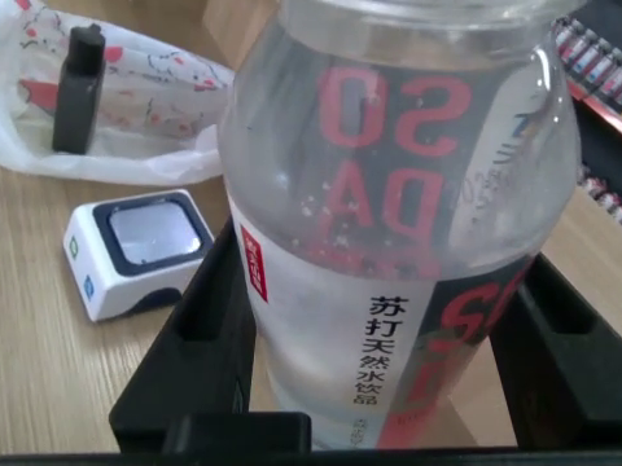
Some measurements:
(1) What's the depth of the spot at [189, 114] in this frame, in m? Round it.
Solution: 0.60 meters
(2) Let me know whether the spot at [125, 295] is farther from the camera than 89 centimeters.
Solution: no
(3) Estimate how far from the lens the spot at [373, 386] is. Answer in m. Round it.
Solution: 0.09 meters
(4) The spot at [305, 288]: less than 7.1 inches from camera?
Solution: yes
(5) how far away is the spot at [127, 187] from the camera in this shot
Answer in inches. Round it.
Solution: 20 inches
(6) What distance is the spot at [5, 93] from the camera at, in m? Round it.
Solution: 0.47 meters
